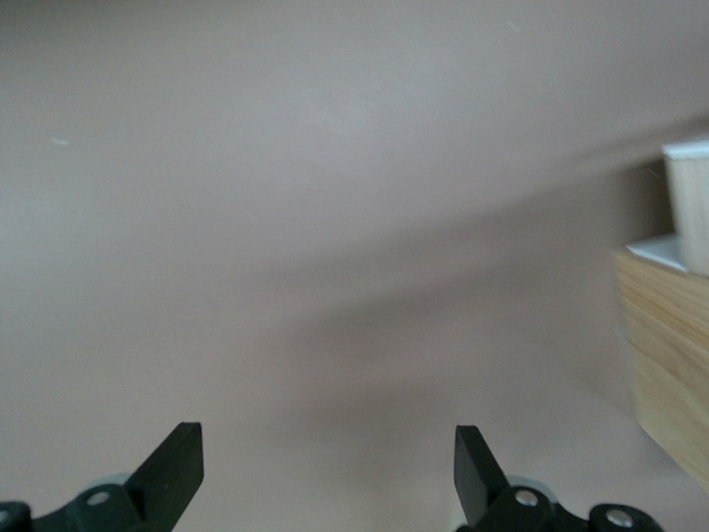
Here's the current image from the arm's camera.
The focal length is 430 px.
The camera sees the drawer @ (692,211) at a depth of 41.5 centimetres.
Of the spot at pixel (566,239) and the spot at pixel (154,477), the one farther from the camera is the spot at pixel (566,239).
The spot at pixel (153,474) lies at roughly 11.7 centimetres from the camera.
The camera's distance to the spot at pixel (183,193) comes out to 54.5 centimetres.
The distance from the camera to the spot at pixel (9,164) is 54.5 centimetres.
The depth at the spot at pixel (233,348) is 59.7 centimetres.
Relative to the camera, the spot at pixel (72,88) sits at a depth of 51.9 centimetres.
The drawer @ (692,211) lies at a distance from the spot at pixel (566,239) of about 14.1 centimetres.
